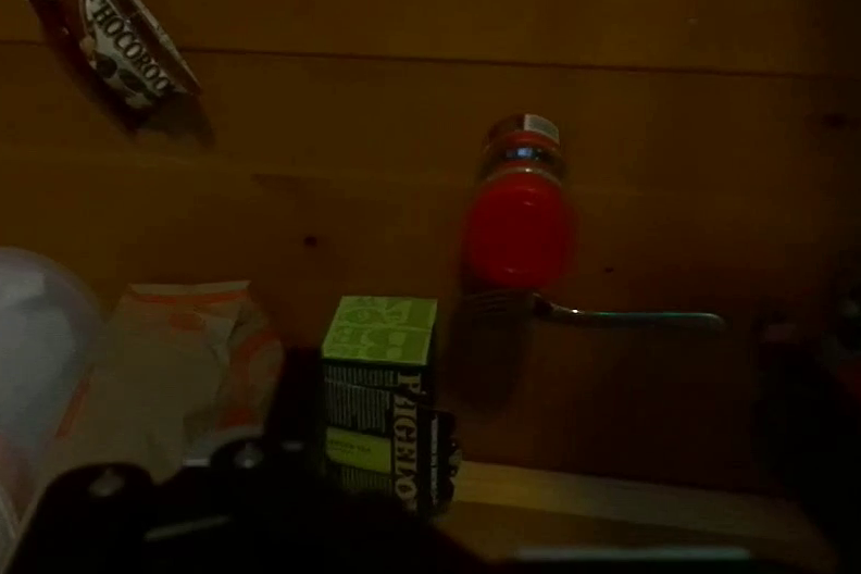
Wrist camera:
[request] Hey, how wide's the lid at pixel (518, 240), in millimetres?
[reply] 50 mm wide.
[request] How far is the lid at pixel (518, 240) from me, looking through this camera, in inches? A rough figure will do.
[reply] Around 15 in.
